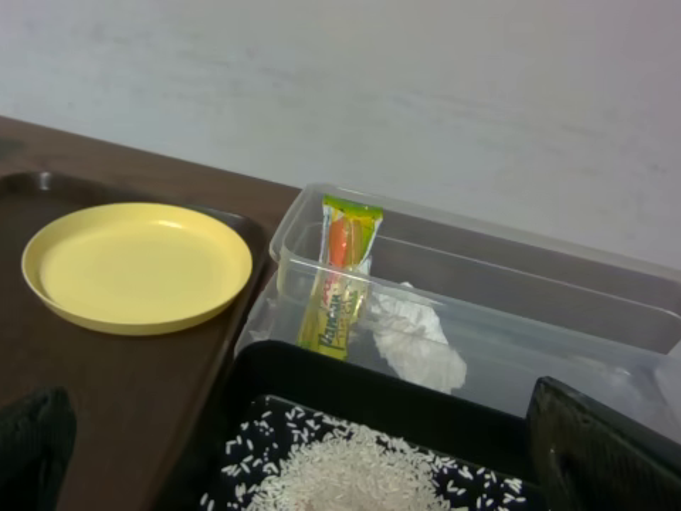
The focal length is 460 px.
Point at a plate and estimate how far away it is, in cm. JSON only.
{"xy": [135, 267], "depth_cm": 40.2}
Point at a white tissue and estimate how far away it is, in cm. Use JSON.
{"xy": [419, 354], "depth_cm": 32.8}
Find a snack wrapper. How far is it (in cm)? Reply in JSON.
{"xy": [353, 219], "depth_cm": 35.0}
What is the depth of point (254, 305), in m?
0.374
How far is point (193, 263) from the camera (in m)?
0.421
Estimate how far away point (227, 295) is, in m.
0.377
